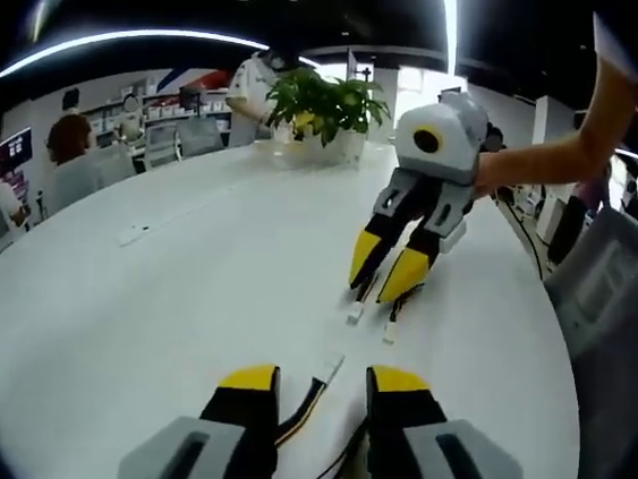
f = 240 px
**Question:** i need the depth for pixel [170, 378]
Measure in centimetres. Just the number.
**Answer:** 12.0

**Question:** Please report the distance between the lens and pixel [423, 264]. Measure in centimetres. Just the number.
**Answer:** 16.9

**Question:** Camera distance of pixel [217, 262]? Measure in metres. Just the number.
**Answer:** 0.246

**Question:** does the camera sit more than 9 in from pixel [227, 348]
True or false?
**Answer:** False.

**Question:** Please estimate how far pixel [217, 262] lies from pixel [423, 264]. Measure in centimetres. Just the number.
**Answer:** 20.6

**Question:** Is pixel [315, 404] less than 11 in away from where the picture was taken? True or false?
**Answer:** True.

